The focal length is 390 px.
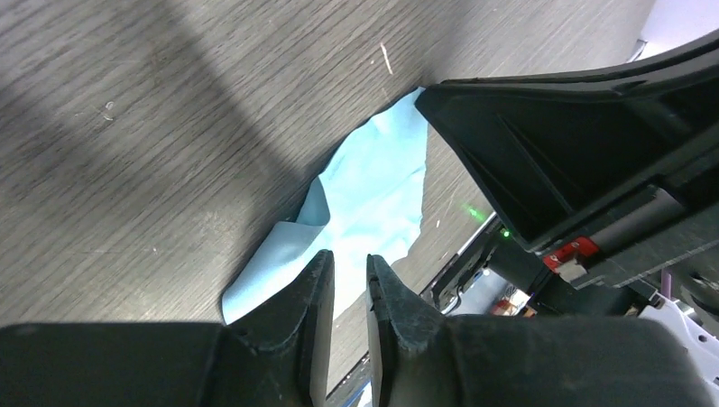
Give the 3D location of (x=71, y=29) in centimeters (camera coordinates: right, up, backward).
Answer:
(-5.7, 3.4, -7.5)

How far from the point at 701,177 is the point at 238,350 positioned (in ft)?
0.450

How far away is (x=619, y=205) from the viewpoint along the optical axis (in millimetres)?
128

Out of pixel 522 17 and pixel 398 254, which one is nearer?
pixel 522 17

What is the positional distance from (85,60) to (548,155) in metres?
0.146

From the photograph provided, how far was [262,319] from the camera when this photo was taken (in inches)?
3.05

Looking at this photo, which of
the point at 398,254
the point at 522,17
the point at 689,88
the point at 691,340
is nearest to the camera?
the point at 689,88

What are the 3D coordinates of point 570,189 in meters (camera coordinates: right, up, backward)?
(0.079, 0.005, -0.146)

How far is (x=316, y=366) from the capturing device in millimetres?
88

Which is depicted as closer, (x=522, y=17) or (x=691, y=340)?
(x=522, y=17)

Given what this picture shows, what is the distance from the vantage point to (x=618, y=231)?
13.2 cm

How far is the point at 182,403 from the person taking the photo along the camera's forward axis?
3.0cm

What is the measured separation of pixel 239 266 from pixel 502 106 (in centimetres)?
12.0

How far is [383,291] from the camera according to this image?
0.097 m

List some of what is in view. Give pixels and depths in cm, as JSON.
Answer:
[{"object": "cloth", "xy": [378, 177], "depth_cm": 19.1}]

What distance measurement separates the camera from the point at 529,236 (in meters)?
0.156

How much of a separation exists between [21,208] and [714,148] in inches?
6.95

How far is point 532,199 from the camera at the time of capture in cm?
15.8
